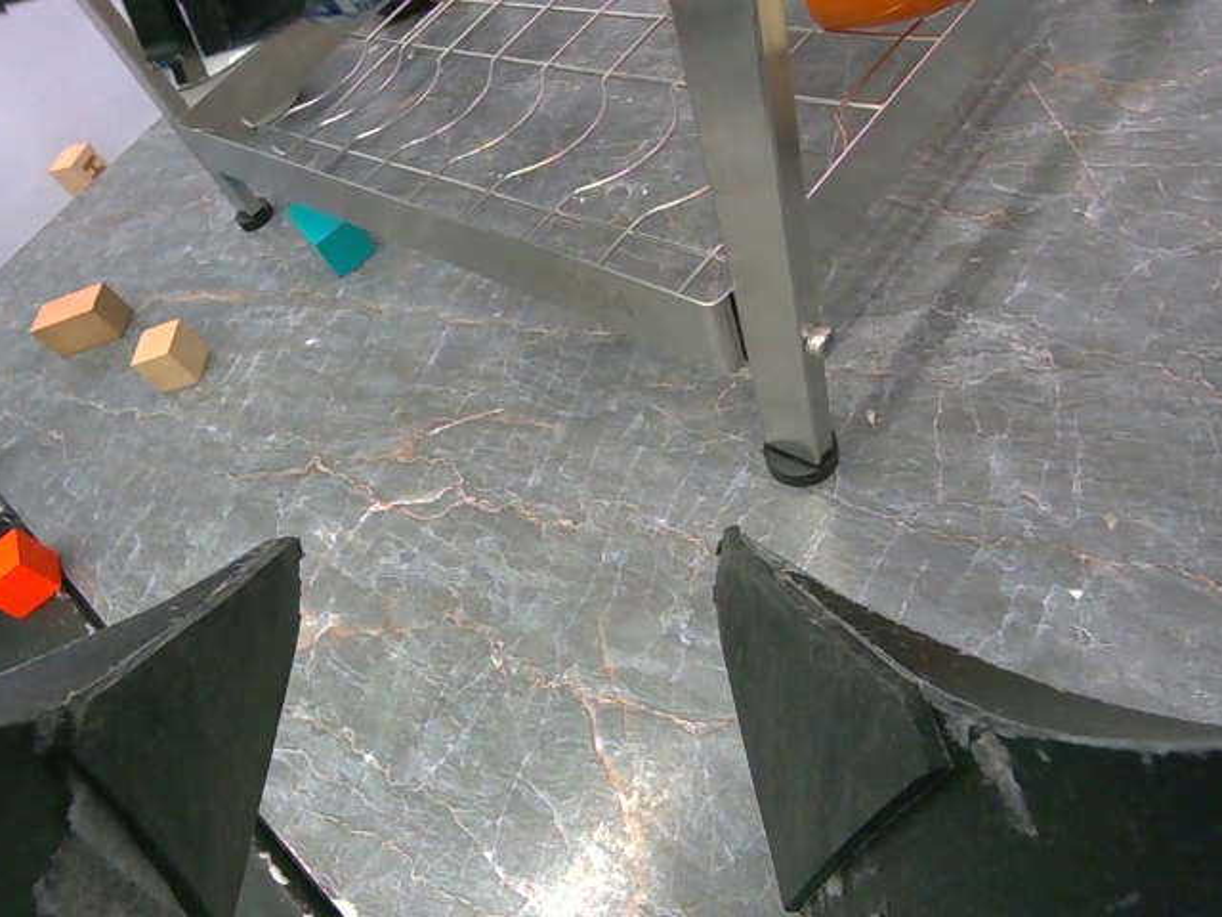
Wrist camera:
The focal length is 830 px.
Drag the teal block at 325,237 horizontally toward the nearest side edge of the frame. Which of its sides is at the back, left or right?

right

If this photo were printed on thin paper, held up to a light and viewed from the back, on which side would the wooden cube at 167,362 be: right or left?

right

